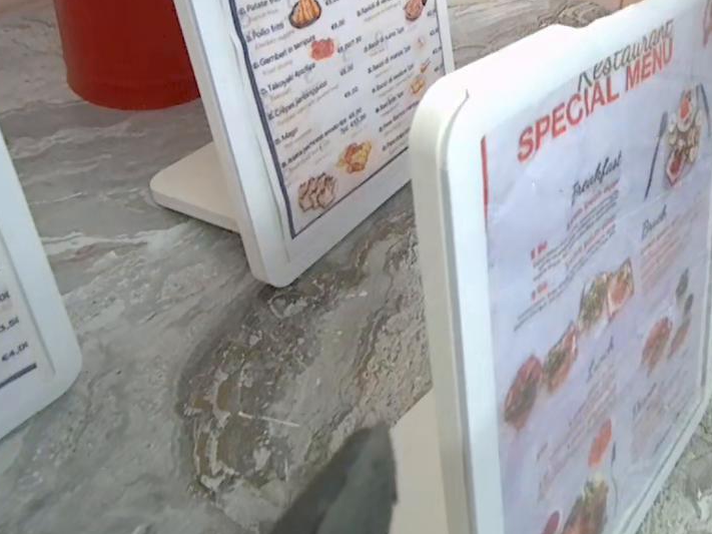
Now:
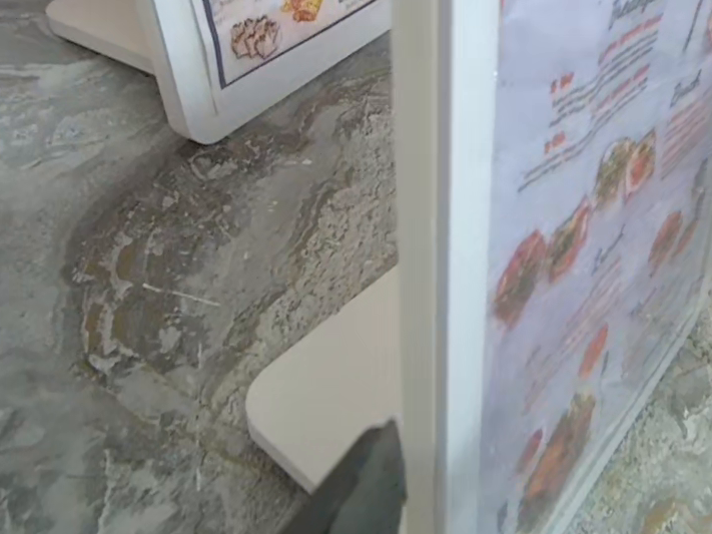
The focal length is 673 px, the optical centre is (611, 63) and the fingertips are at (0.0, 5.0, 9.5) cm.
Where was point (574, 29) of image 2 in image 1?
[543, 214]
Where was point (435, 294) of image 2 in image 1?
[458, 414]
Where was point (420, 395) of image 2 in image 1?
[458, 487]
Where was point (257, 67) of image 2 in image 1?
[320, 216]
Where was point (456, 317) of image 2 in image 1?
[480, 428]
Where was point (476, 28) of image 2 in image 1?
[478, 235]
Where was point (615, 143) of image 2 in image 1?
[593, 278]
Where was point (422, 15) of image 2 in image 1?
[435, 238]
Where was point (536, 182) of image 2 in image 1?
[528, 321]
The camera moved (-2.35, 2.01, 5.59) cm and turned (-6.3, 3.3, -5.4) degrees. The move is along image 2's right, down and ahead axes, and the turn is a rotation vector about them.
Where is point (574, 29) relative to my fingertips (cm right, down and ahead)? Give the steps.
Match in image 1: (543, 214)
Lens distortion: small, but non-square pixels can throw off triangulation
Depth by eye ~ 11.9 cm
Right of the camera = (x - centre x) * depth / focal length = (574 - 611) * 11.9 / 673 = -0.7 cm
Down from the camera = (y - centre y) * depth / focal length = (29 - 63) * 11.9 / 673 = -0.6 cm
From the fingertips = (right, down, depth) - fingertips = (-0.7, -0.6, 11.9) - (0.0, 5.0, 9.5) = (-0.7, -5.6, 2.4) cm
Would closing now pinch that exact spot? no
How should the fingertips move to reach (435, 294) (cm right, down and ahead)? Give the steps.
Match in image 1: (458, 414)
Lens distortion: small, but non-square pixels can throw off triangulation
Depth by eye ~ 10.7 cm
Right of the camera ~ -2.8 cm
Down from the camera ~ 3.4 cm
From the fingertips = (right, down, depth) - fingertips = (-2.8, 3.4, 10.7) - (0.0, 5.0, 9.5) = (-2.8, -1.6, 1.2) cm
Would closing now pinch that exact spot? no
